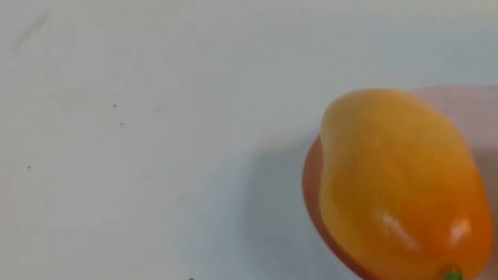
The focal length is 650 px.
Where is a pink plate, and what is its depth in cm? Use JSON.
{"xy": [495, 116], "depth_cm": 36.3}
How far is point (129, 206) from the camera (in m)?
0.326
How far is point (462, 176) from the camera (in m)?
0.249
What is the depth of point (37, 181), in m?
0.344
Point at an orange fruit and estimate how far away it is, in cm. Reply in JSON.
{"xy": [405, 205], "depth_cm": 23.9}
